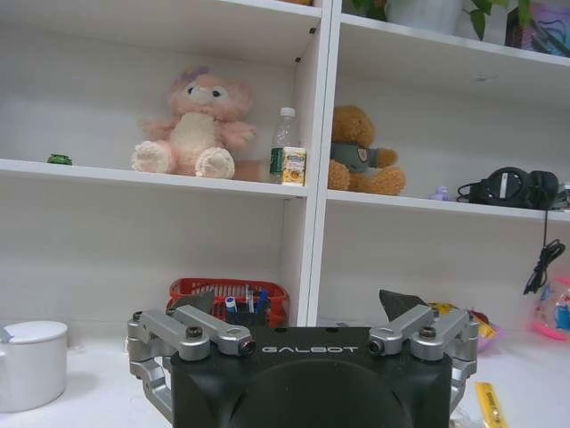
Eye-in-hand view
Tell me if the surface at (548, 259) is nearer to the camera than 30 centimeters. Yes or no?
No.
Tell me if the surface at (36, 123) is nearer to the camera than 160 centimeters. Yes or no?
Yes.
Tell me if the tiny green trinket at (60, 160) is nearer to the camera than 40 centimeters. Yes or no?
No.
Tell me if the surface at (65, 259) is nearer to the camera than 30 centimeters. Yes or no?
No.
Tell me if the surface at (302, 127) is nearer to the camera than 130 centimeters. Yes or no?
Yes.
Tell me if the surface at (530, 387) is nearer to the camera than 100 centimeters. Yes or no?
Yes.
